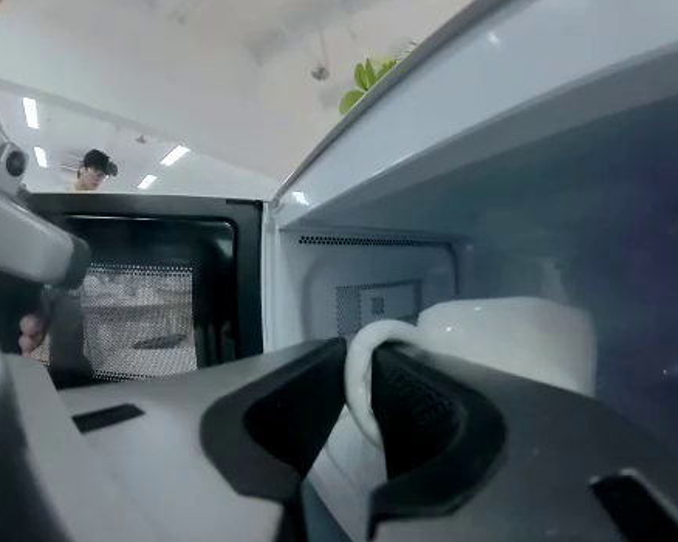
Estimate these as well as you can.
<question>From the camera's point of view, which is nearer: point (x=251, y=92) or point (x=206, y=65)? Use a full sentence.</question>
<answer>In the comparison between point (x=251, y=92) and point (x=206, y=65), the closer to the camera is point (x=206, y=65).</answer>
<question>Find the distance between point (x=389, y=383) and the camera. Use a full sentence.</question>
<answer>From where the picture was taken, point (x=389, y=383) is about 9.7 cm away.</answer>
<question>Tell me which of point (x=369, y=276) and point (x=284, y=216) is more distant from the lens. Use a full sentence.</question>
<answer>Of the pair point (x=369, y=276) and point (x=284, y=216), the one farther out is point (x=369, y=276).</answer>
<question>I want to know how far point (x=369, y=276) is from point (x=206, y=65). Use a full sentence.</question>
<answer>The straight-line distance between point (x=369, y=276) and point (x=206, y=65) is 320.0 cm.</answer>
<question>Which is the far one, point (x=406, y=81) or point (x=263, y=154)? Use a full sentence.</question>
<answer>Between point (x=406, y=81) and point (x=263, y=154), the greater distance from the camera belongs to point (x=263, y=154).</answer>
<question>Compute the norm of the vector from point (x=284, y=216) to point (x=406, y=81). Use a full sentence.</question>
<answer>The direct distance between point (x=284, y=216) and point (x=406, y=81) works out to 14.8 cm.</answer>
